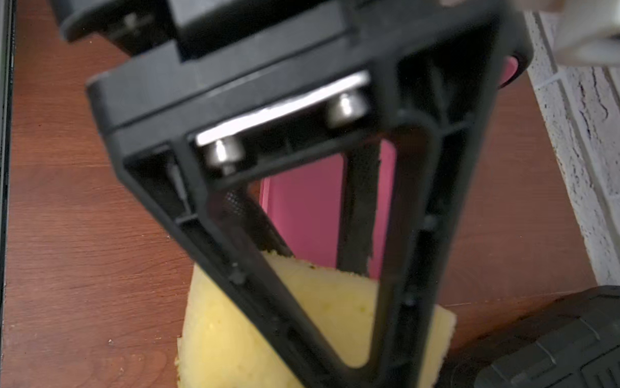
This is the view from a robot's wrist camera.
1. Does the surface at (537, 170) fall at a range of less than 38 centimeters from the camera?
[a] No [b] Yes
[a] No
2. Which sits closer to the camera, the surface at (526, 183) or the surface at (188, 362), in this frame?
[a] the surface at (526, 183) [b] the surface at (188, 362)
[b] the surface at (188, 362)
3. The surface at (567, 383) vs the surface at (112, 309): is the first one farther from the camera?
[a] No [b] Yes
[b] Yes
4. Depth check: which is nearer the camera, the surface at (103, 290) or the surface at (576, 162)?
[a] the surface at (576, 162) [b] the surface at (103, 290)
[b] the surface at (103, 290)
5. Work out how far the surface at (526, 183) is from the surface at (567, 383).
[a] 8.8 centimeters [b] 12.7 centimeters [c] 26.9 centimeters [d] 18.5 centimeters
[c] 26.9 centimeters
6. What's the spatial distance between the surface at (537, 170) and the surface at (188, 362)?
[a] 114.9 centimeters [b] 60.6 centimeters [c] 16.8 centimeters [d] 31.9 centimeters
[b] 60.6 centimeters
